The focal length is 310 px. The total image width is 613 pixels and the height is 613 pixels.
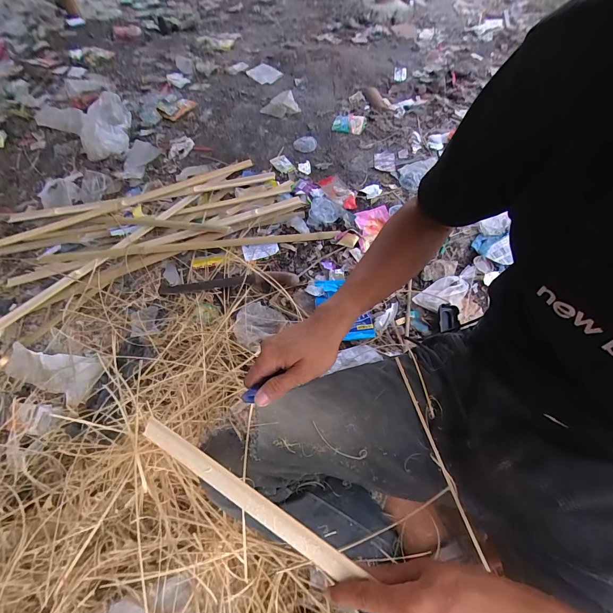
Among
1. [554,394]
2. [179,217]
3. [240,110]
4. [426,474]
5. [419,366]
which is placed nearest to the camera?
[554,394]

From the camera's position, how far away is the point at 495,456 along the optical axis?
36.4 cm

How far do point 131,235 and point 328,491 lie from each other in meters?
0.921

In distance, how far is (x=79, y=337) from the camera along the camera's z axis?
0.813 m

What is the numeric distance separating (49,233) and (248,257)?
26.78 inches

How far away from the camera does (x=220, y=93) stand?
1.285 meters

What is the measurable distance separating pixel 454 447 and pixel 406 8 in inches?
87.61

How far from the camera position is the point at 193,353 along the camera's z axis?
74.1 centimetres

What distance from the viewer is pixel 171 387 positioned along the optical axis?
0.645 meters

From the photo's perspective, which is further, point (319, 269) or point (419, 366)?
point (319, 269)

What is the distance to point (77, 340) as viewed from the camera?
0.798m

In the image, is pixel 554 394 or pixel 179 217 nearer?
pixel 554 394

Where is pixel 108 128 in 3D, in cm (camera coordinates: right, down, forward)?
(-70.8, -63.4, 111.1)

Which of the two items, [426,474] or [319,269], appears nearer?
[426,474]

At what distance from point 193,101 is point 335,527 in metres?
1.483

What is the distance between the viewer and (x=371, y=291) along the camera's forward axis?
41.0 centimetres

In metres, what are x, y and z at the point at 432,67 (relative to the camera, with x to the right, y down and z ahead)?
(0.558, -1.061, 1.382)

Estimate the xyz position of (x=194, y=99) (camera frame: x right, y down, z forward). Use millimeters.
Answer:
(-457, -841, 1265)

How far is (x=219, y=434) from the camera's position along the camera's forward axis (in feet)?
1.423

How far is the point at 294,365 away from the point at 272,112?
47.02 inches

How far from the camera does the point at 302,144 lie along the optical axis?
45.36 inches

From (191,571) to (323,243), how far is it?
2.587 feet

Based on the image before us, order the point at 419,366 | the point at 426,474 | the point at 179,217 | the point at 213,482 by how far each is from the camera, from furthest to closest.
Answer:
the point at 179,217 → the point at 419,366 → the point at 426,474 → the point at 213,482
